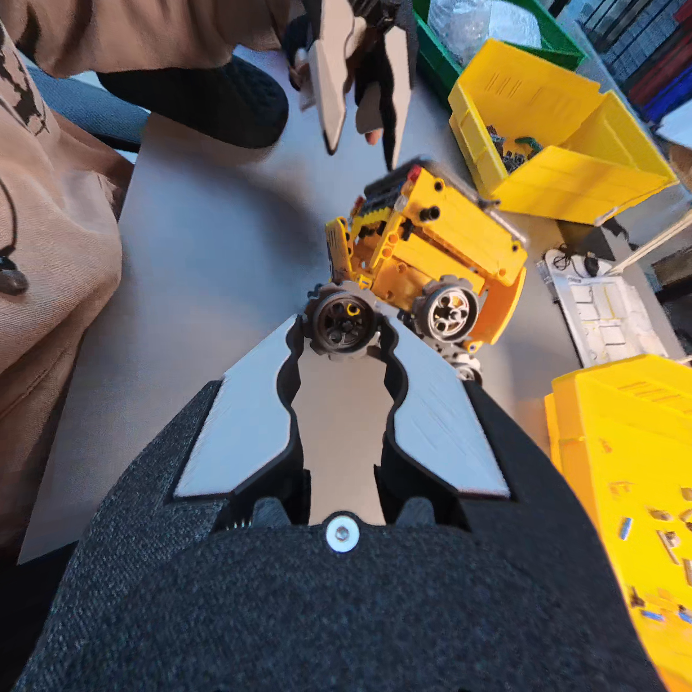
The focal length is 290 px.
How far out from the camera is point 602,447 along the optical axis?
0.318m

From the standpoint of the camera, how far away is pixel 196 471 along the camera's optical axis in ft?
0.216

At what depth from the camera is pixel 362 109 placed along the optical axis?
0.265 m

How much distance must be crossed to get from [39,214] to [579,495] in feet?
1.417

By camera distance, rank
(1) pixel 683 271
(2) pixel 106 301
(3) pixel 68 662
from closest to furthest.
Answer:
(3) pixel 68 662
(2) pixel 106 301
(1) pixel 683 271

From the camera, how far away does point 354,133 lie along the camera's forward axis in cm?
39.2

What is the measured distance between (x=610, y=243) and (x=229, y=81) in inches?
24.98

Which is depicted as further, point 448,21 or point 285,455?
point 448,21

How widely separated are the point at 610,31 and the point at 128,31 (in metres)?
6.233

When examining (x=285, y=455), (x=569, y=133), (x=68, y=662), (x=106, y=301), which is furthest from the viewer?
(x=569, y=133)

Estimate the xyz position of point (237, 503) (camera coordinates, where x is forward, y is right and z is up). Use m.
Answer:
(0.062, -0.023, -0.034)

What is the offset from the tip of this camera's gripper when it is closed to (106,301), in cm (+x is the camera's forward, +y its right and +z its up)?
(6.5, -18.0, 1.9)

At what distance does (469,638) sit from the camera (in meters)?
0.041

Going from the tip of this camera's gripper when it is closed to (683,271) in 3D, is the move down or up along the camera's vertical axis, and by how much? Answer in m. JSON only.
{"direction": "up", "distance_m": 0.465}

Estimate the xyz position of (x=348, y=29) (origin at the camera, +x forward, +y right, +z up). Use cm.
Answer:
(20.4, 0.2, 22.3)

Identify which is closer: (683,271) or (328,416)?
(328,416)

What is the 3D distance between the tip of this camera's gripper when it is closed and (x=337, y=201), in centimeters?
23.8

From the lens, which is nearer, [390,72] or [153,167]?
[390,72]

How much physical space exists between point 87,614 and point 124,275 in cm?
24.8

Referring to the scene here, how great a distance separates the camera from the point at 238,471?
0.066 meters

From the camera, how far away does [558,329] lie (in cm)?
37.7

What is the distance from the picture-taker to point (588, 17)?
12.892 ft

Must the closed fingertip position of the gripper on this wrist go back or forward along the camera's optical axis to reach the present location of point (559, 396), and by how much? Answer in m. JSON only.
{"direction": "forward", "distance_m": 0.135}

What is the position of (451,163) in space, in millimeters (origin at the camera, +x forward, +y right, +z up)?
(444, 161, 279)

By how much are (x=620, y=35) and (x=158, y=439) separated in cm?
628.9

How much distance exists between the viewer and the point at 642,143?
18.12 inches

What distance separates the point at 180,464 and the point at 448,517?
62 millimetres
